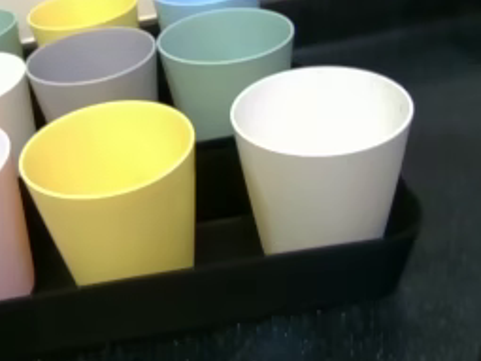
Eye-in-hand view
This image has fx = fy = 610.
**Question:** How wide do my fingers need to spread to hold the yellow cup at (x=110, y=157), in cm? Use a full sentence.
**Answer:** Edge to edge, the yellow cup at (x=110, y=157) spans 6.4 cm.

**Question:** how far between the yellow cup at (x=110, y=157) and the black tray at (x=244, y=286)
Report lengths in cm. Use a full sentence.
**Answer:** A string stretched from the yellow cup at (x=110, y=157) to the black tray at (x=244, y=286) would measure 8.6 cm.

**Question:** From this vantage point, how far off is the black tray, in cm? Use a full sentence.
**Answer:** From the viewpoint of this photo, the black tray is 26.4 cm away.

**Question:** Is the breadth of the white cup at (x=319, y=118) smaller than 2.9 cm? True or false?
**Answer:** False.

